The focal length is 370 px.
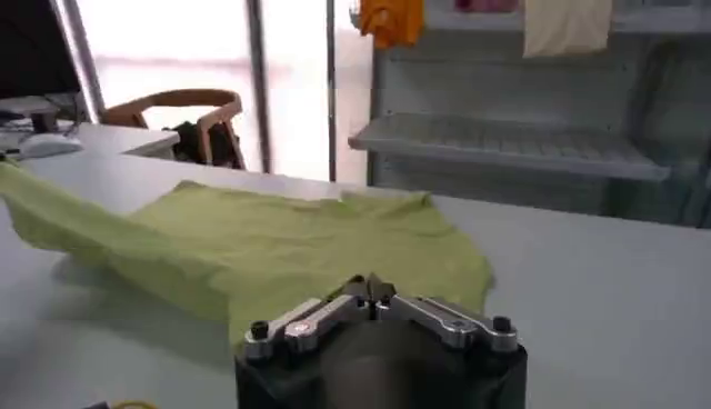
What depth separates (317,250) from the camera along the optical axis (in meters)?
0.464

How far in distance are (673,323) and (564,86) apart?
3.723ft

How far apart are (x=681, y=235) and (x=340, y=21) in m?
1.395

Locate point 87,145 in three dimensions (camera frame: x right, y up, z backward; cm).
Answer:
(-66.6, 16.2, -88.9)

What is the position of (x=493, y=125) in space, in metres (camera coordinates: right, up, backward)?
(0.482, 0.311, -1.323)

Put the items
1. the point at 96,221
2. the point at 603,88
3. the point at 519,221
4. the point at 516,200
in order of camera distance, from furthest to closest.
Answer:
1. the point at 516,200
2. the point at 603,88
3. the point at 519,221
4. the point at 96,221

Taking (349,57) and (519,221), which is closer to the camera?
(519,221)

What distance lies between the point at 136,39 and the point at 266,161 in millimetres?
997

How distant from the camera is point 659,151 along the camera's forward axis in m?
1.042

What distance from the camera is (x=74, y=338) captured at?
0.330 meters

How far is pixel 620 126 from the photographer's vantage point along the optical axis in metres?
1.261

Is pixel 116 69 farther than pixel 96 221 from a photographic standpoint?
Yes

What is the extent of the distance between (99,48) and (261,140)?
1.148 m

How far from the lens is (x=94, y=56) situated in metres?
2.163

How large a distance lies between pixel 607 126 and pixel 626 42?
26.5cm

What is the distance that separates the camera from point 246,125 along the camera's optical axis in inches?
79.20

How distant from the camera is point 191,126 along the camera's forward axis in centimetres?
162.4

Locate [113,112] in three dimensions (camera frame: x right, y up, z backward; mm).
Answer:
(-1140, 456, -1689)

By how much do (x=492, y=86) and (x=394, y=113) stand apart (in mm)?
378

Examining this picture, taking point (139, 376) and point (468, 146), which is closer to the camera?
point (139, 376)

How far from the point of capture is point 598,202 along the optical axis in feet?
4.434

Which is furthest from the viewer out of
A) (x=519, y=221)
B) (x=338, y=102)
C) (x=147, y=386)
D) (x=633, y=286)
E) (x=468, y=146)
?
(x=338, y=102)

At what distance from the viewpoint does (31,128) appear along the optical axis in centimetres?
96.5
